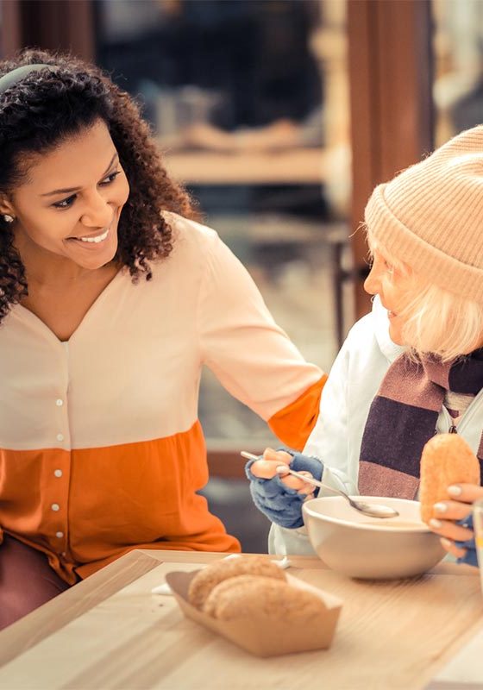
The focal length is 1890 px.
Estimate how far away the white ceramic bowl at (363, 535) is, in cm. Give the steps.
Edge pixels: (308, 538), (439, 538)
Actual size ≈ 14.4 cm
Apparent size = 439 - 308 = 131 px
Depth = focal length × actual size / apparent size = 1890 × 14.4 / 131 = 207.8 cm
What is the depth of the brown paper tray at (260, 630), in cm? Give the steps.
Edge pixels: (178, 605), (341, 613)
Actual size ≈ 16.5 cm
Apparent size = √((341 - 178)² + (613 - 605)²) = 163 px
Depth = focal length × actual size / apparent size = 1890 × 16.5 / 163 = 191.3 cm
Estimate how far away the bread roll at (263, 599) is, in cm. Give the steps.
Edge pixels: (203, 604), (325, 604)
Actual size ≈ 12.3 cm
Apparent size = 325 - 203 = 122 px
Depth = focal length × actual size / apparent size = 1890 × 12.3 / 122 = 190.5 cm
